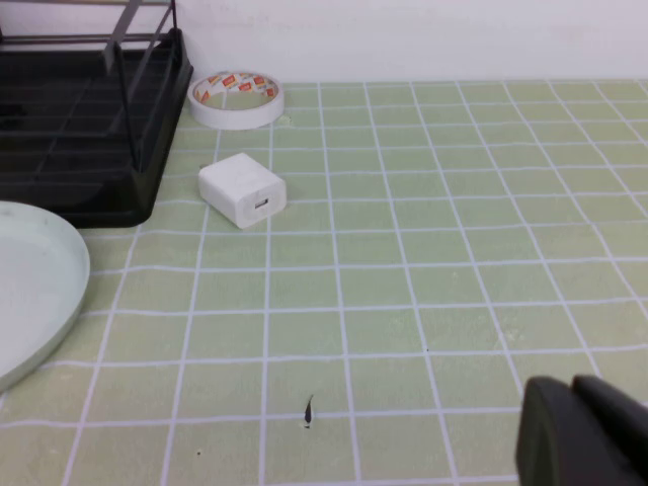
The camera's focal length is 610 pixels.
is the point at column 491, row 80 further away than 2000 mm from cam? no
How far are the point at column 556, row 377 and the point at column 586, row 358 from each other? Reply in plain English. The distance is about 26 mm.
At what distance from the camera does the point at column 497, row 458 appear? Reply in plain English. 318 mm or so.
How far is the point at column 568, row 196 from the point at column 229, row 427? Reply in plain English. ~330 mm
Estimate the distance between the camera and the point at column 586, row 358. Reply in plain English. Roughly 370 mm.
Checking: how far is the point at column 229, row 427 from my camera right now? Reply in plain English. I'd say 328 mm.
